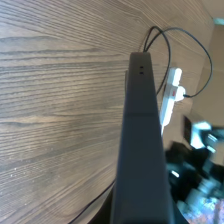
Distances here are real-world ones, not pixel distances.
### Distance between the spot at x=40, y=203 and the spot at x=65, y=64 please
26.1 centimeters

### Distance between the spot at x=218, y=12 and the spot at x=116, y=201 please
94.8 centimeters

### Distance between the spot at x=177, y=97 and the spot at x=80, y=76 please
39.2 centimeters

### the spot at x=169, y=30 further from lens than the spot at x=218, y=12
no

